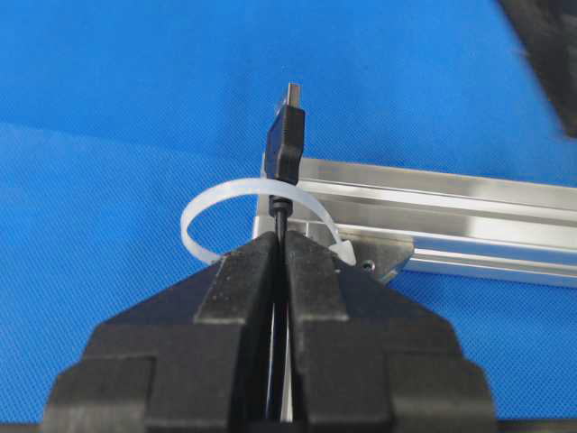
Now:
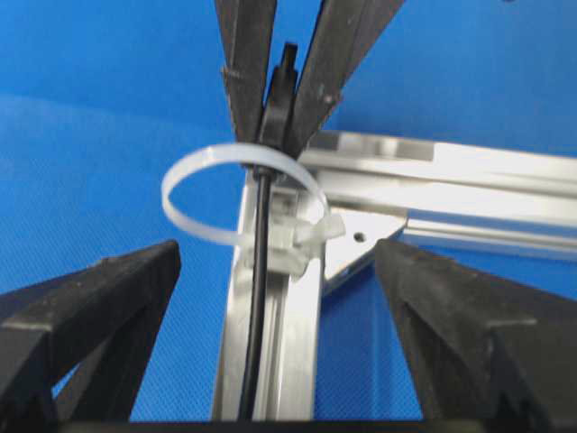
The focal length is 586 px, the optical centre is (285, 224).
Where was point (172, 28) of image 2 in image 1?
[181, 61]
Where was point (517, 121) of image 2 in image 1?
[515, 150]
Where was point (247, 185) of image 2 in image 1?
[259, 215]
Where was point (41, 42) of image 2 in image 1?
[55, 75]
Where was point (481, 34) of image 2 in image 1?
[479, 66]
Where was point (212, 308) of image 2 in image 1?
hidden
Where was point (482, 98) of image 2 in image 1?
[481, 128]
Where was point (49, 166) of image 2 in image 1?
[63, 195]
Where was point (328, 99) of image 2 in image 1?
moved
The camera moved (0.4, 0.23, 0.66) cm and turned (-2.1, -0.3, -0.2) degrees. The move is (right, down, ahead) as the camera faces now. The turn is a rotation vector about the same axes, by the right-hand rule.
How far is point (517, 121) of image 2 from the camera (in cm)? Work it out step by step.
Same point in image 1: (515, 150)
Lens distortion: small
Corrected for the turn = (515, 150) rotated by (2.1, 0.3, 0.2) degrees = (520, 129)
Disparity in y = 129 - 121 = 8 px, too small to triangulate
Estimated depth ≈ 25.3 cm
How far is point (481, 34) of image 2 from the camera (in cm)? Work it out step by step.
Same point in image 1: (479, 66)
Lens distortion: small
Corrected for the turn = (479, 66) rotated by (2.1, 0.3, 0.2) degrees = (485, 43)
Disparity in y = 43 - 34 = 9 px, too small to triangulate
Estimated depth ≈ 27.7 cm
